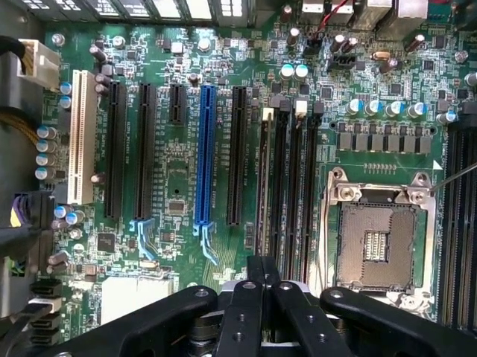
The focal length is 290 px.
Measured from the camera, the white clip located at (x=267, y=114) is 0.176 m away.
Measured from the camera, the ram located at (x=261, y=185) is 0.195 m away.
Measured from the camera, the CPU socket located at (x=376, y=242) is 0.194 m away.
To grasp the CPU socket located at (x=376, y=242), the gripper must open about 0.049 m.
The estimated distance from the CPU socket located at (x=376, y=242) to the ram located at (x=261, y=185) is 0.085 m.
